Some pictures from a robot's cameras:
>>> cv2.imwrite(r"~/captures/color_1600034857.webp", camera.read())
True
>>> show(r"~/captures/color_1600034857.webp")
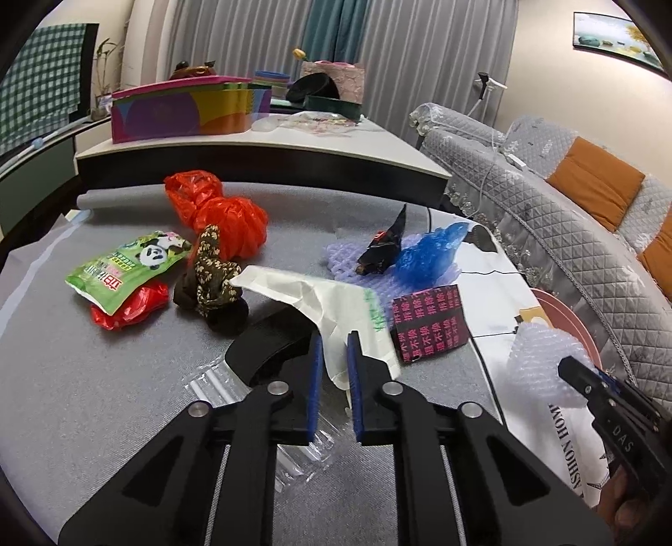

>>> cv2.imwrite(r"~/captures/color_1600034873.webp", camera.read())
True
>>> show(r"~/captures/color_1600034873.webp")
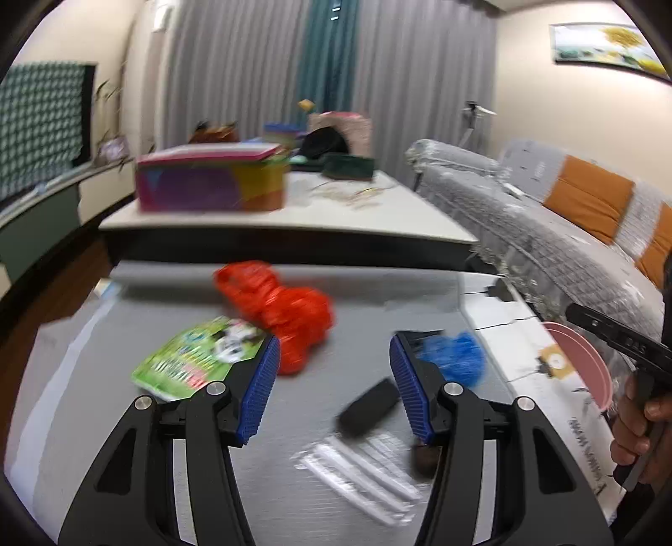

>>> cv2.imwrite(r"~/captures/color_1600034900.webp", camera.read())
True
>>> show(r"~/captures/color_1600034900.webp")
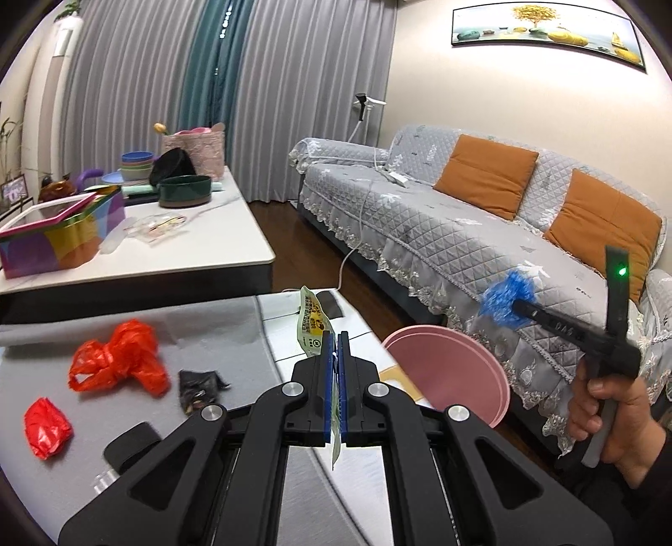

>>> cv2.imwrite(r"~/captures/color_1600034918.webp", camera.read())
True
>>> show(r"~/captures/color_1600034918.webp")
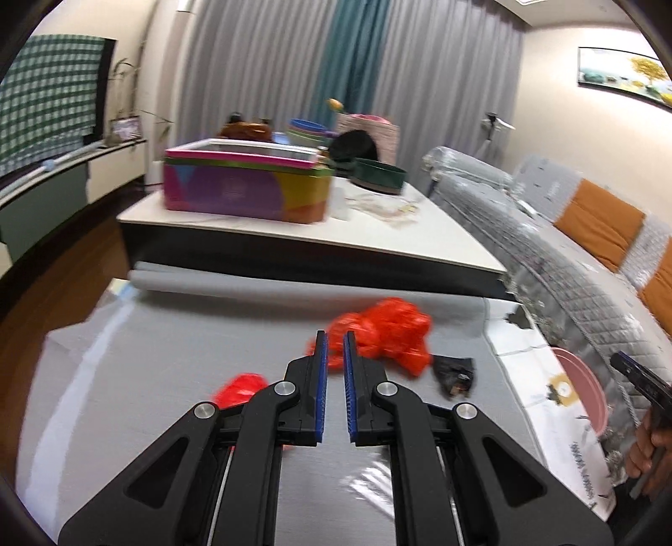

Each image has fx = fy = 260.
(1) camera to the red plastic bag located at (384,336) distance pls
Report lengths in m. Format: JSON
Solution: {"estimate_m": 0.268}
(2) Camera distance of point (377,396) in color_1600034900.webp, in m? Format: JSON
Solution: {"estimate_m": 0.075}
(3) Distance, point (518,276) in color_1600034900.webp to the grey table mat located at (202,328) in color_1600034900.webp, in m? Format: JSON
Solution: {"estimate_m": 0.412}
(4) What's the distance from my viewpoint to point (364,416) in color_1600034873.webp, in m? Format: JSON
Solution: {"estimate_m": 0.172}
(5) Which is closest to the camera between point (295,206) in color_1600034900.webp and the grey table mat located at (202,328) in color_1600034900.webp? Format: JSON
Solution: {"estimate": "grey table mat located at (202,328) in color_1600034900.webp"}
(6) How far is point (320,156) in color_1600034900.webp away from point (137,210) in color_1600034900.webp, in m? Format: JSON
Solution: {"estimate_m": 1.343}
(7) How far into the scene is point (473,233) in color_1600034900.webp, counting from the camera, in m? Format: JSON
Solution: {"estimate_m": 0.635}
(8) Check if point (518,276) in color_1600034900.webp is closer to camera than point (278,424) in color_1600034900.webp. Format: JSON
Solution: {"estimate": false}
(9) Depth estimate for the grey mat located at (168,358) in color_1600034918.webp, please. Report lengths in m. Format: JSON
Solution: {"estimate_m": 0.226}
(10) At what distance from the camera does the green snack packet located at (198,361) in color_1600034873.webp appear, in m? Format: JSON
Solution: {"estimate_m": 0.200}
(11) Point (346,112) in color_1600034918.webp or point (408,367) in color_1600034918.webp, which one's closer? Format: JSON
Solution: {"estimate": "point (408,367) in color_1600034918.webp"}
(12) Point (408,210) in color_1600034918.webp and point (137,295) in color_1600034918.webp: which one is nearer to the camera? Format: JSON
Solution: {"estimate": "point (137,295) in color_1600034918.webp"}
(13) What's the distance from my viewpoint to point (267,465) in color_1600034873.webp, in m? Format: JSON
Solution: {"estimate_m": 0.157}
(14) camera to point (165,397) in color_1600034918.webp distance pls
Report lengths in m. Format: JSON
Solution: {"estimate_m": 0.188}
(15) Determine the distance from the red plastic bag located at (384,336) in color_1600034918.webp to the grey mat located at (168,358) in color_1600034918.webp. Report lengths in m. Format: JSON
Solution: {"estimate_m": 0.238}
